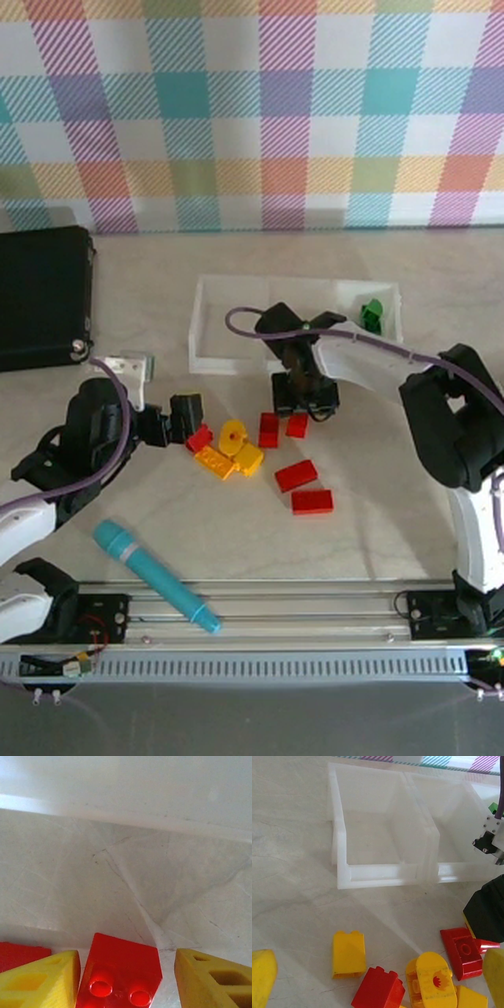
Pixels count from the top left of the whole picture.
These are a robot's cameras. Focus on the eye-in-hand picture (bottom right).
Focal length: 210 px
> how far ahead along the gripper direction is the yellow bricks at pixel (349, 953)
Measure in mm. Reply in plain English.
Along where the gripper points, the separation between its tips and the yellow bricks at pixel (349, 953) is 85 mm.
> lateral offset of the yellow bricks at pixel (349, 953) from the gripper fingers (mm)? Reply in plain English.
In the left-right direction, the yellow bricks at pixel (349, 953) is displaced from the claw by 29 mm to the left.
